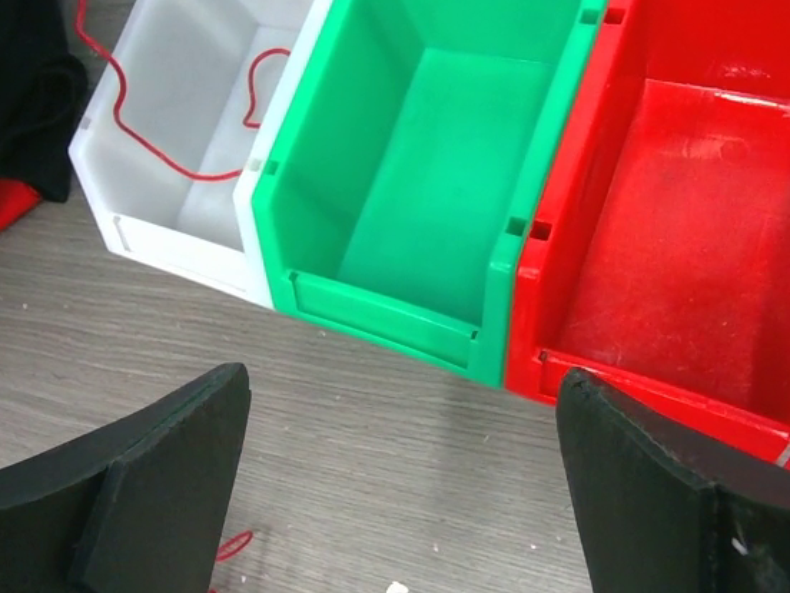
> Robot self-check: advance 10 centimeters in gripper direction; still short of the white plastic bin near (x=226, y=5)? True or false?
True
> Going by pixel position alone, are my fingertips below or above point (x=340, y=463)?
Above
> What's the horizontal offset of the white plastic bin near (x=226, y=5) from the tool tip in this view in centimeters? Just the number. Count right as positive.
-10.5
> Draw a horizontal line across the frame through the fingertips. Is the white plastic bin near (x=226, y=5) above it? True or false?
True
